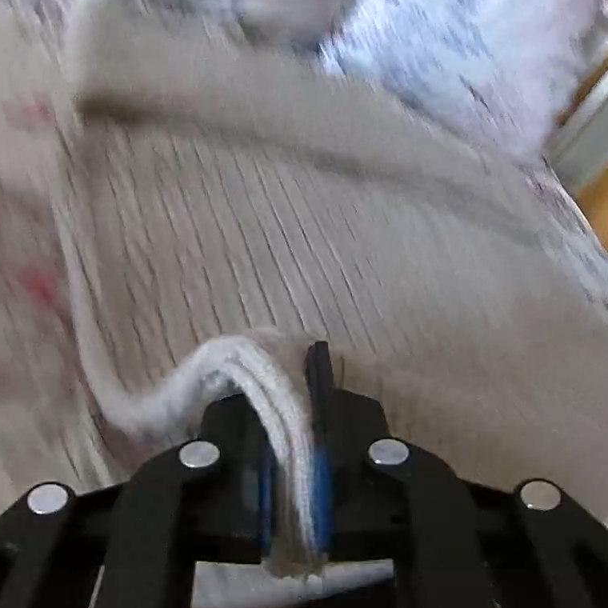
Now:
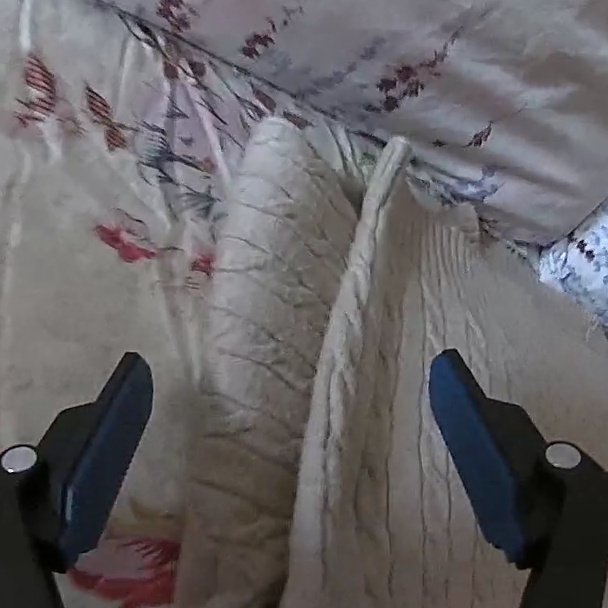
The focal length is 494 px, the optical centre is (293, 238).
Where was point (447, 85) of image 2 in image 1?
out of view
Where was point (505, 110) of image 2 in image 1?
out of view
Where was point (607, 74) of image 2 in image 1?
out of view
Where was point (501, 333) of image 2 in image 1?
[264, 70]
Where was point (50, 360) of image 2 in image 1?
out of view
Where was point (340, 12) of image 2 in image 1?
out of view
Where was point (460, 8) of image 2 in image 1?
out of view
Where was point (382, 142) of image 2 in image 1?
out of view
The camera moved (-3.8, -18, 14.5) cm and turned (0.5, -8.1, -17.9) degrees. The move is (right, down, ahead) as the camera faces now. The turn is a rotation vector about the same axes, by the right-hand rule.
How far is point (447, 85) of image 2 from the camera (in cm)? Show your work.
Match in image 1: out of view, so can't triangulate
Estimated depth ≈ 20.6 cm
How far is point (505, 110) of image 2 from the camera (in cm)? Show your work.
Match in image 1: out of view, so can't triangulate
Estimated depth ≈ 21.9 cm
